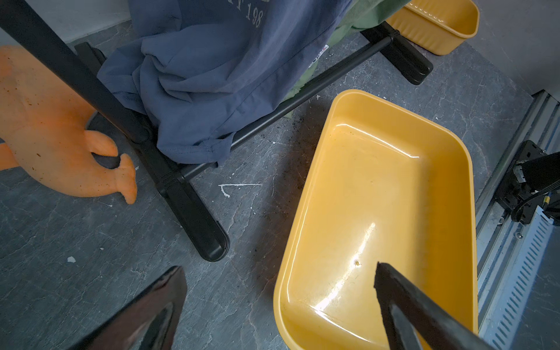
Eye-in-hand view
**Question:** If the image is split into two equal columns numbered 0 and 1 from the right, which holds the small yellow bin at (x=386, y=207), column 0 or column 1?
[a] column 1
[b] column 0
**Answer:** [b]

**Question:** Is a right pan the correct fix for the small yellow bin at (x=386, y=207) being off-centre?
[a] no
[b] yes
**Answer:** [b]

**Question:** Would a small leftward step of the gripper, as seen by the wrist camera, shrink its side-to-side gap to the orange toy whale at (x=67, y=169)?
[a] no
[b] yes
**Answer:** [b]

